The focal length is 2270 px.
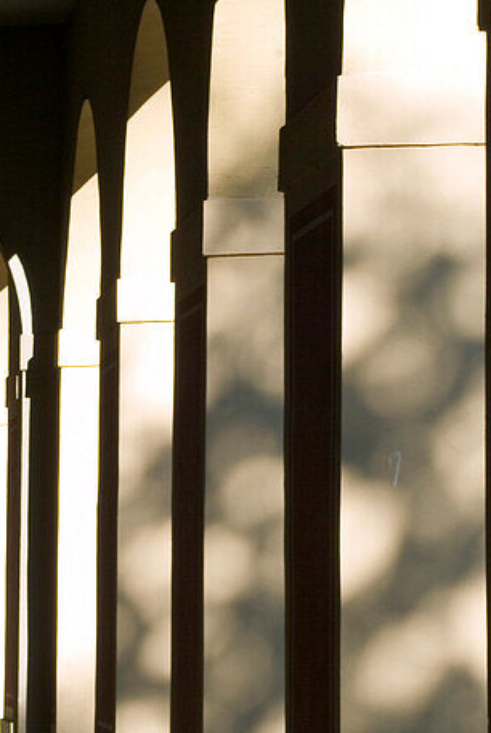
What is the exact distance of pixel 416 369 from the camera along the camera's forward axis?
24.3 ft

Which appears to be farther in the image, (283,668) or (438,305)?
(283,668)

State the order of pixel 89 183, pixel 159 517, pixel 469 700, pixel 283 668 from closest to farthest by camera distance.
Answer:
pixel 469 700 → pixel 283 668 → pixel 159 517 → pixel 89 183

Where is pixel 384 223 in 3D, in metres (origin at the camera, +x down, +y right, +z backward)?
(-0.46, 0.45, -7.35)

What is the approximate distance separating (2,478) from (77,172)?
16.3 ft

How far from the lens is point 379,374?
7.36m

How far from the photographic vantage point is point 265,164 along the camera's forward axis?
966 centimetres

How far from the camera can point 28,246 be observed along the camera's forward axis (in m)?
14.5

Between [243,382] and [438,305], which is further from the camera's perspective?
[243,382]

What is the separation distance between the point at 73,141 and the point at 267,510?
497 cm

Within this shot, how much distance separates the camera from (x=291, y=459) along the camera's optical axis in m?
8.13

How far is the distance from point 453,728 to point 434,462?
33.9 inches

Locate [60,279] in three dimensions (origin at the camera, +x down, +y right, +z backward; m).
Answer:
(-0.54, -1.16, -14.23)

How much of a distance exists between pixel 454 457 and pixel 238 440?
2.15m

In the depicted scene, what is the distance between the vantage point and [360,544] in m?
7.28

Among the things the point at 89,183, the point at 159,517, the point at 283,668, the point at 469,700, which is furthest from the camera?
the point at 89,183

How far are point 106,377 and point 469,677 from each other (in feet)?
17.0

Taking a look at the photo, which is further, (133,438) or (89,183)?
(89,183)

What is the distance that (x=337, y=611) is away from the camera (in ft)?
23.8

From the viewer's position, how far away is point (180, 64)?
10.3m

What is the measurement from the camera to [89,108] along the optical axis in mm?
13356

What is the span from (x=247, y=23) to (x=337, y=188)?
7.84 ft

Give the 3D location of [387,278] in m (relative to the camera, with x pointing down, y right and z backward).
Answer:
(-0.29, 0.46, -7.37)
